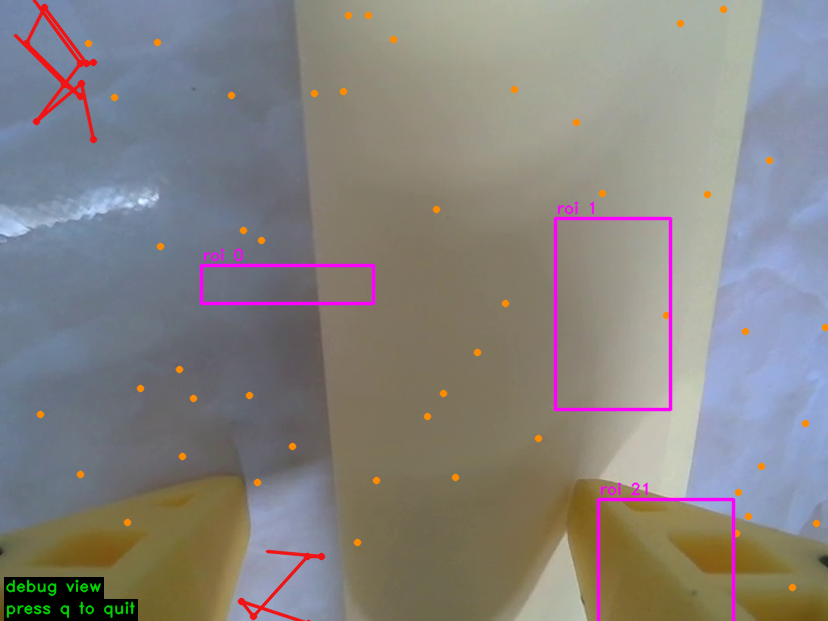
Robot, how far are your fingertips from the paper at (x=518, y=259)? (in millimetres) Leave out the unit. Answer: 48
